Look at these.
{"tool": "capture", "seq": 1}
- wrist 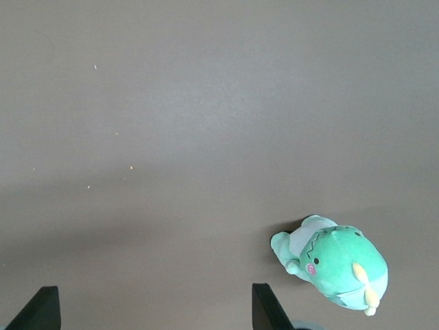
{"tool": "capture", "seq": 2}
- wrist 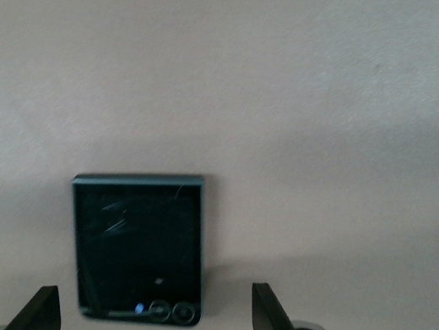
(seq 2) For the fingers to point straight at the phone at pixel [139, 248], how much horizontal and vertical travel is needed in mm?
left: 9; up: 17
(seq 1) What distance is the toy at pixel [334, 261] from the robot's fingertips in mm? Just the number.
341
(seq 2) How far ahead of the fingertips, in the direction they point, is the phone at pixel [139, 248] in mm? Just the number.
13
